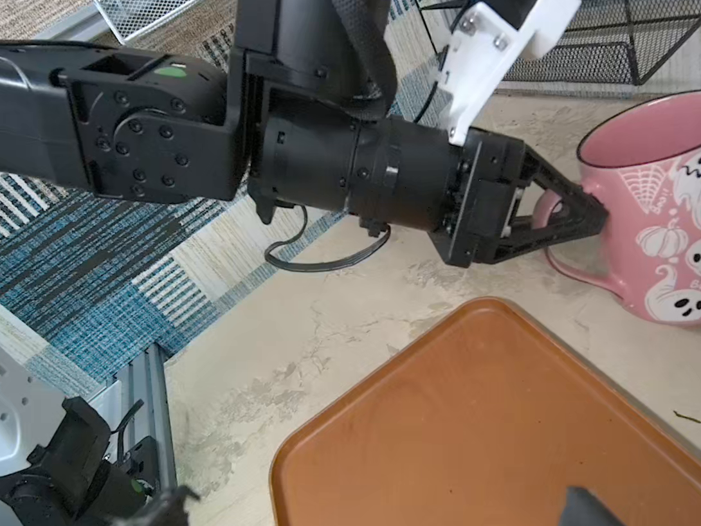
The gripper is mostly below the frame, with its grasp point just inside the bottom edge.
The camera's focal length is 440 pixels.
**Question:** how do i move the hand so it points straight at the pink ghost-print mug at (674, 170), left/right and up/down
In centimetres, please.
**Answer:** Lining up the fingers on the pink ghost-print mug means moving them 16.3cm right and 2.7cm up.

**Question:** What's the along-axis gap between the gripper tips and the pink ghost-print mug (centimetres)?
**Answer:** The forward distance from the fingertips along the tool axis to the pink ghost-print mug is 16.4cm.

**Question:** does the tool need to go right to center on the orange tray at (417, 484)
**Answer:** yes

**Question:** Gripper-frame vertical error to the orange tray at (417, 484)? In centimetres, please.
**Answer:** The up/down move of the end effector in its own frame that lines it up with the orange tray at (417, 484) is 20.4cm down.

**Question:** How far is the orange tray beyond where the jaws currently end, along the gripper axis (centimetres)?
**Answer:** The along-axis distance from the fingertips to the orange tray works out to 16.8cm.

